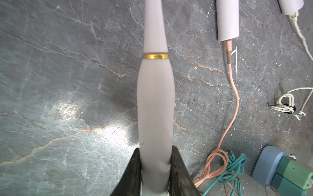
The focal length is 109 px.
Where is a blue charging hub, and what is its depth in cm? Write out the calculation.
Location: (264, 163)
Opposite edges: (256, 181), (278, 148)
Size in pixels = √((278 - 256)² + (181 - 148)²) = 40 px
Physical size ≈ 9.6 cm
Distance from the camera = focal length · physical size / size in pixels = 109 · 9.6 / 40 = 26.2 cm
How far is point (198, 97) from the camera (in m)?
0.169
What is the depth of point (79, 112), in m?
0.113
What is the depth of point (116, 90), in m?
0.122
